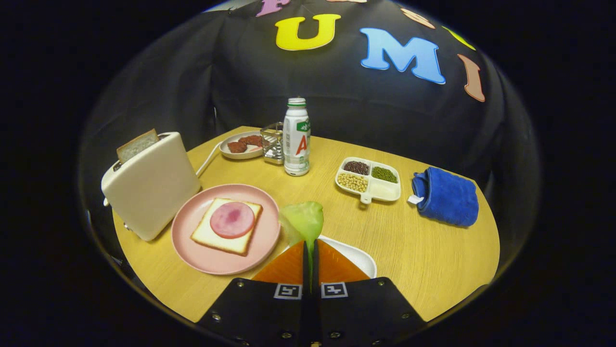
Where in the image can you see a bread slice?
(137, 144)

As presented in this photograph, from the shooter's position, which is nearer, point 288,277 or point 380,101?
point 288,277

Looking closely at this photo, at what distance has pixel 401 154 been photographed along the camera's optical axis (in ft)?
1.997

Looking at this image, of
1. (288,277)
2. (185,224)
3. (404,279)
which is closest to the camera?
(288,277)

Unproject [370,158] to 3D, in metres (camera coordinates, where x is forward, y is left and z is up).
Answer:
(0.502, -0.194, 0.081)

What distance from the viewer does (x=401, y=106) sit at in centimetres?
49.1

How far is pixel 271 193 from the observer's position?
353 millimetres

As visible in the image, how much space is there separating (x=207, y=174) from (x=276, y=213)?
30.8cm

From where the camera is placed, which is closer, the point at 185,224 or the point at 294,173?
the point at 185,224

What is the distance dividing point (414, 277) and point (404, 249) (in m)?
0.068

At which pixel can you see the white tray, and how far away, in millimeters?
(358, 256), 205 millimeters

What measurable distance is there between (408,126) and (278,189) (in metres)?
0.570

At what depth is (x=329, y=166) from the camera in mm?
462

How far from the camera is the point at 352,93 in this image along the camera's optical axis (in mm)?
534

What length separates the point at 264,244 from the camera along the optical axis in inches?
8.85

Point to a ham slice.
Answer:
(233, 220)

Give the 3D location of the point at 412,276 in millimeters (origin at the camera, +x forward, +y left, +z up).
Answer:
(171, -166, -185)

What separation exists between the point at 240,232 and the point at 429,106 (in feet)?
2.499

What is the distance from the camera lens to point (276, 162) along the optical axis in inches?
17.38

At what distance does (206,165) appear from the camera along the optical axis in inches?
17.78
